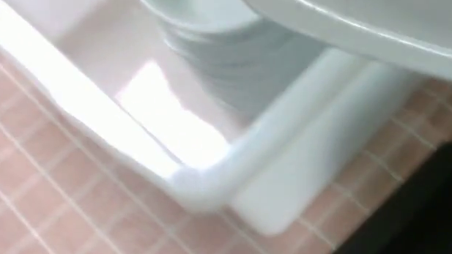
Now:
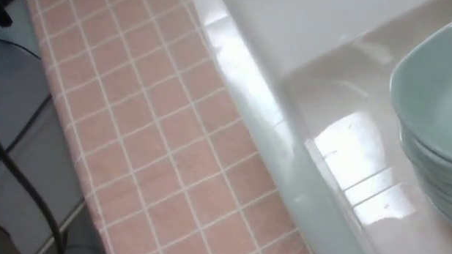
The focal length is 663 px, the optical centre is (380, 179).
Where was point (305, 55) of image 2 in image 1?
[69, 16]
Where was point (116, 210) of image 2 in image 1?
out of view
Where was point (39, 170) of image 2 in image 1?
out of view
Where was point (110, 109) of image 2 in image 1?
out of view
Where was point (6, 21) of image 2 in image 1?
out of view
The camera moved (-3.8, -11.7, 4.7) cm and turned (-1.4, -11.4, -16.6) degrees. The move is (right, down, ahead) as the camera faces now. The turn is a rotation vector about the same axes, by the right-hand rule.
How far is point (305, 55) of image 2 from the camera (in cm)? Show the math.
Same point in image 1: (69, 16)
Lens distortion: small
Without the rotation = (69, 16) rotated by (1.4, 11.4, 16.6) degrees = (272, -50)
Disparity in y = -50 − 55 = -105 px
Pixels from centre = -50 − 179 = -229 px
Depth = (focal length × move down − pixels from centre × move ahead) / disparity = (663 × (-11.7) − (-229) × 4.7) / (-105) = (-7757.1 − (-1076.3)) / (-105) = -6680.8 / (-105) = 63.6 cm
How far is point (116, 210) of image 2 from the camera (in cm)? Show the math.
Same point in image 1: out of view, so can't triangulate
Depth by eye ≈ 61.8 cm
